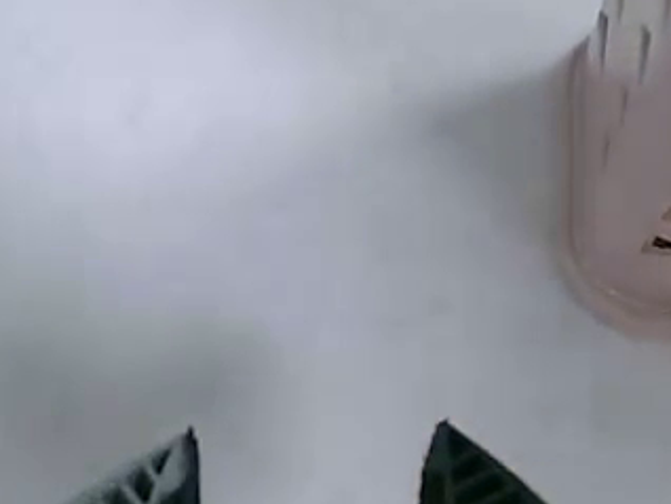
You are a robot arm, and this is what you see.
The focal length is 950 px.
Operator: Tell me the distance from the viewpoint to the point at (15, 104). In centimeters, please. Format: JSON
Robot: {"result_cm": 22.2}
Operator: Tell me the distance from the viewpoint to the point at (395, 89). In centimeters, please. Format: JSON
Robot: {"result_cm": 21.7}
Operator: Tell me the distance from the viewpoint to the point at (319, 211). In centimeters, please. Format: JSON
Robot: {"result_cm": 20.7}
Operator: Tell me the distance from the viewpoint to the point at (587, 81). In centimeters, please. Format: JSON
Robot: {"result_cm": 19.8}
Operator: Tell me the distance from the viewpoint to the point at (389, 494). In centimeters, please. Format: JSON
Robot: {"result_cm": 18.5}
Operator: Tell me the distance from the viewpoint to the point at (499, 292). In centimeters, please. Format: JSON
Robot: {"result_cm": 19.8}
